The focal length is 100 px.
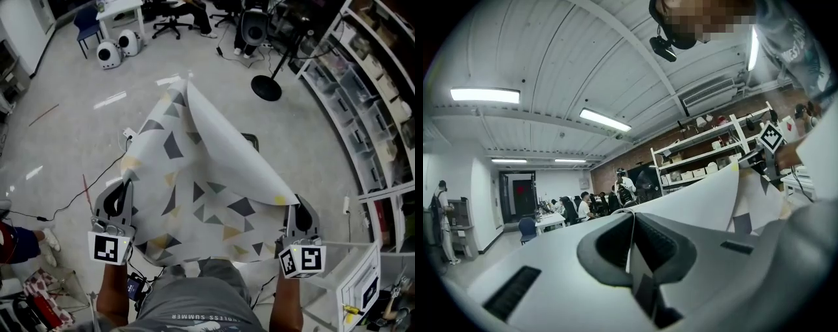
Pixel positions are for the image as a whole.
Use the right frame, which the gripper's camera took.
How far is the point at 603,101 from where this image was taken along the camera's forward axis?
1732mm

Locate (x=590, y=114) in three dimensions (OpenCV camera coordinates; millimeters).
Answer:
(-691, -888, 1533)

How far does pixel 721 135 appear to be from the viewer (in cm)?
185.1

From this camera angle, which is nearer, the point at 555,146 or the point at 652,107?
the point at 652,107

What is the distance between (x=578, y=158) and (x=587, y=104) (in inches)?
106.95

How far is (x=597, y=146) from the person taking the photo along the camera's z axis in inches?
144.91

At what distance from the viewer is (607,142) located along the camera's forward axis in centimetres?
352.2

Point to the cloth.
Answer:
[702,200]

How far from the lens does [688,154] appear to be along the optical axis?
242.6cm

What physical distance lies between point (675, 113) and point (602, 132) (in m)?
2.188

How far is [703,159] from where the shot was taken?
7.032ft

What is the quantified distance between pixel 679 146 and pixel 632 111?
140.7 centimetres

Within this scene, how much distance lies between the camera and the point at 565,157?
11.504 feet

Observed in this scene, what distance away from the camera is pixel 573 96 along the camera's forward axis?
4.670 ft

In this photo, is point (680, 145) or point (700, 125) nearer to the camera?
point (700, 125)

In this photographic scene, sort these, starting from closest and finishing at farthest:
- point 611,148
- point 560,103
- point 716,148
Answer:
point 560,103 → point 716,148 → point 611,148

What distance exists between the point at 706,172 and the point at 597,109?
8.685ft

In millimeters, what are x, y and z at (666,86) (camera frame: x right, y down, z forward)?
(624, -1405, 1388)
